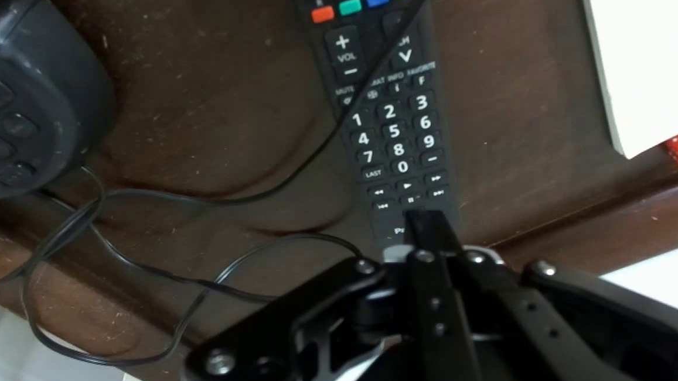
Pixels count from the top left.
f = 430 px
> nearer the camera? the spot at 500,256 or the long black remote control at pixel 399,140
Format: JSON
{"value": "long black remote control at pixel 399,140"}
> nearer the camera? the spot at 521,315 or the spot at 577,277
Format: JSON
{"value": "spot at 521,315"}
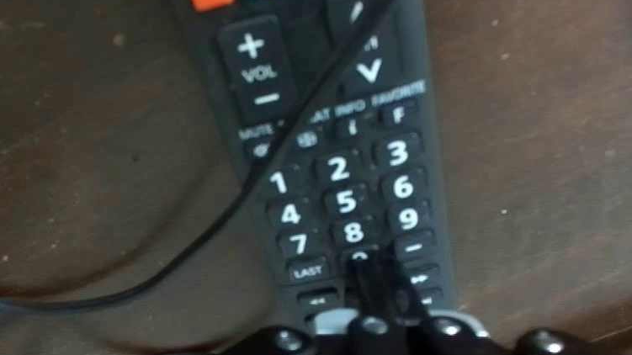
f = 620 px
> nearer the camera? the key at pixel 358,255 or the spot at 36,326
Format: JSON
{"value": "key at pixel 358,255"}
